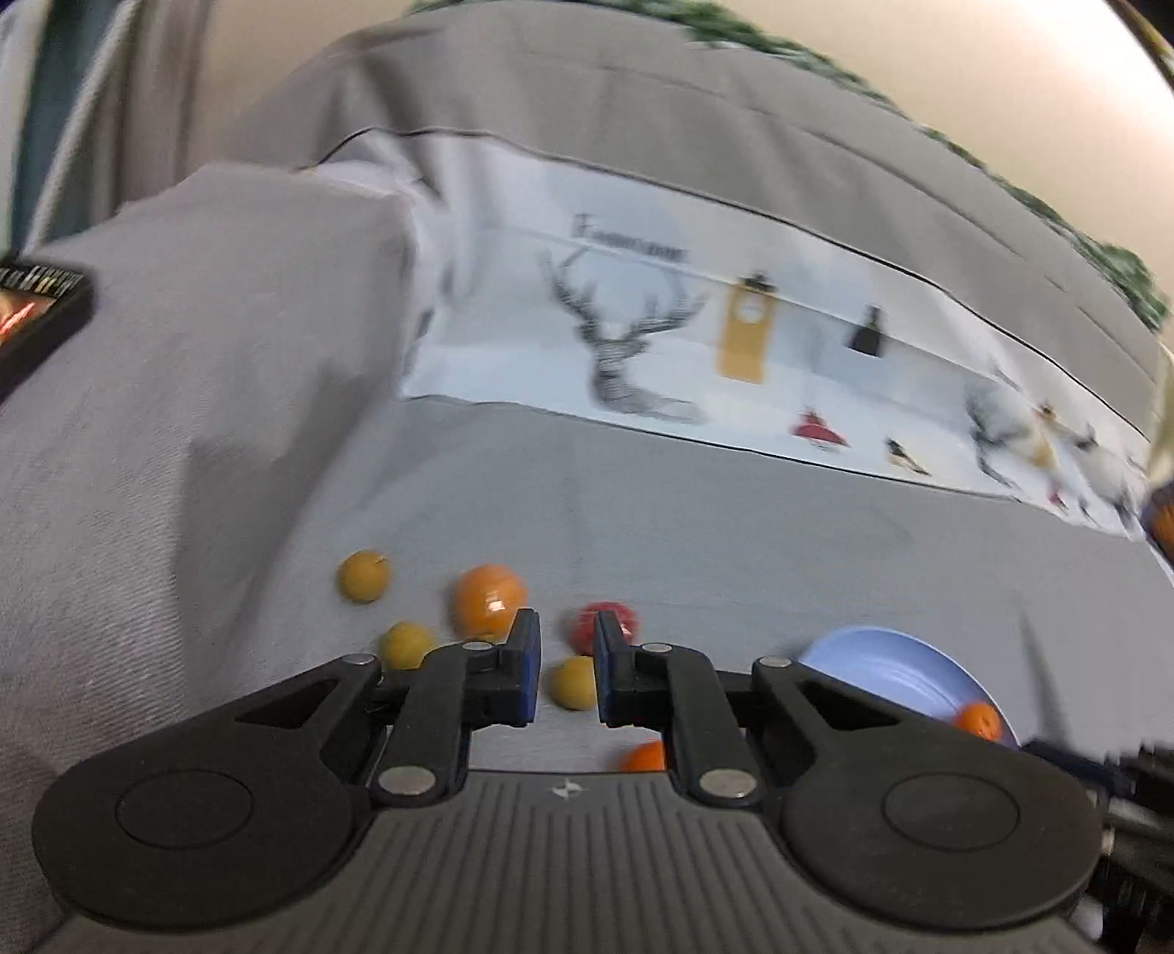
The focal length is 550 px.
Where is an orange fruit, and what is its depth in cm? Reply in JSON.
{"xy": [486, 597], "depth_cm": 26.5}
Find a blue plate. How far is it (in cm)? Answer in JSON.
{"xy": [886, 664], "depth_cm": 31.4}
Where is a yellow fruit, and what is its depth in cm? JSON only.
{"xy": [365, 574], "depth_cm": 26.9}
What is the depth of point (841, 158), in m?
0.519
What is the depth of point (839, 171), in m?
0.525
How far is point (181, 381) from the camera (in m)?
0.138
